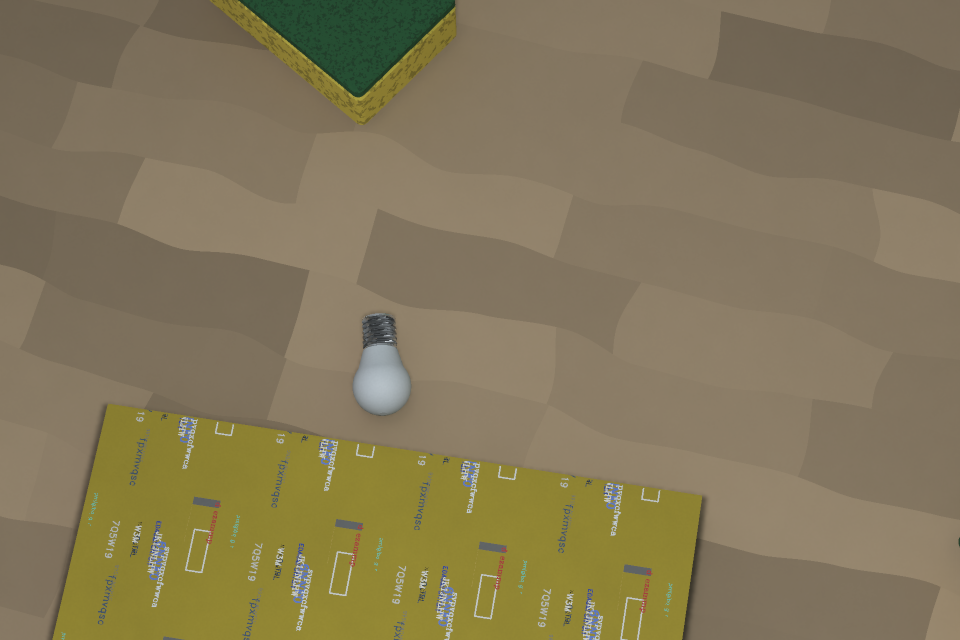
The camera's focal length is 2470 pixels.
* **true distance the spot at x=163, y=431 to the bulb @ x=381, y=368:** 0.09 m
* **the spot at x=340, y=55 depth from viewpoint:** 1.01 m
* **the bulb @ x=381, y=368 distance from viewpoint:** 0.97 m
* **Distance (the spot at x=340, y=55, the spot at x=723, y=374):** 0.20 m
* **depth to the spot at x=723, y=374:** 0.99 m
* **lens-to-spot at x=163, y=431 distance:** 0.96 m
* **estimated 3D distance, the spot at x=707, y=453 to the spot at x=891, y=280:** 0.11 m
